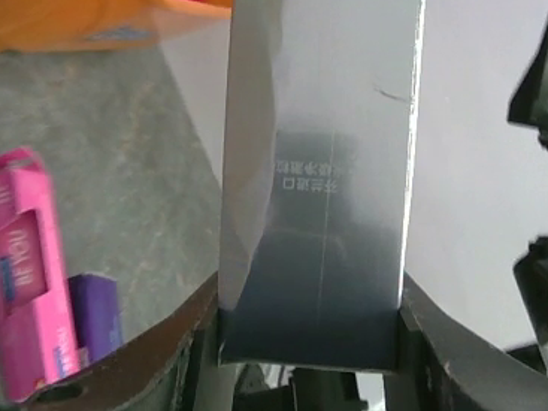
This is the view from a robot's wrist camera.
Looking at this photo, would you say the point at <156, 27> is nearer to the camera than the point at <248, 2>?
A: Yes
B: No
B: No
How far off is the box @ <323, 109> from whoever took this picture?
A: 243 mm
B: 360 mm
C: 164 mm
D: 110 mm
D: 110 mm
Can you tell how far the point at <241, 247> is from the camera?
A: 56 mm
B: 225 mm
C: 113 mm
C: 113 mm
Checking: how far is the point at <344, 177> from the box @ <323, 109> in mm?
13 mm
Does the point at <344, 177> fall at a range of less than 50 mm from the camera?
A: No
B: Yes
A: No
